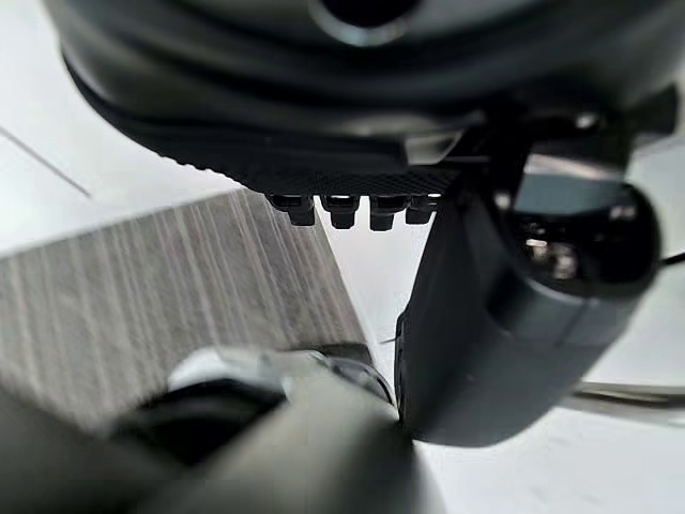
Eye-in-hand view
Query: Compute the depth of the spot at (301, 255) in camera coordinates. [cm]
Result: Around 68.0 cm
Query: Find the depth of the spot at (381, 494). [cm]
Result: Around 8.7 cm
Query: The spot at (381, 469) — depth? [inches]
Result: Around 3.7 in
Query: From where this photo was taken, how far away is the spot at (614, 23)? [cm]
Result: Around 4.1 cm
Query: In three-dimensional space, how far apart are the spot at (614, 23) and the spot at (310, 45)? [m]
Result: Around 0.041 m
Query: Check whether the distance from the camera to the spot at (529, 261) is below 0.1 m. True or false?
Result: True
